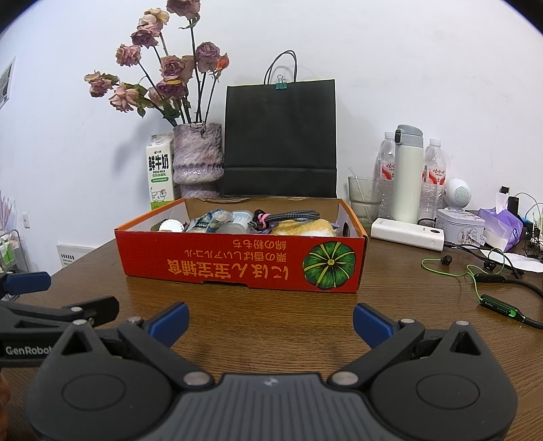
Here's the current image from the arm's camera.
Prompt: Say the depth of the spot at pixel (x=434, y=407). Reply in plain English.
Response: Maybe 0.039 m.

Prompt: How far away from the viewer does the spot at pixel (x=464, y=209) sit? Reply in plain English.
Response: Looks like 0.562 m.

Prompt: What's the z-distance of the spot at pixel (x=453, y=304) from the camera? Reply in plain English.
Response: About 0.242 m.

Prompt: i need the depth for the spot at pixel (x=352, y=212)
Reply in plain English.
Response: Estimated at 0.361 m.

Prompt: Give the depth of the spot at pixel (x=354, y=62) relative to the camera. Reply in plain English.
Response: Around 0.500 m.

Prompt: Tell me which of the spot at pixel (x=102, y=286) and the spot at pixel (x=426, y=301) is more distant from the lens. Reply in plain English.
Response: The spot at pixel (x=102, y=286) lies farther out.

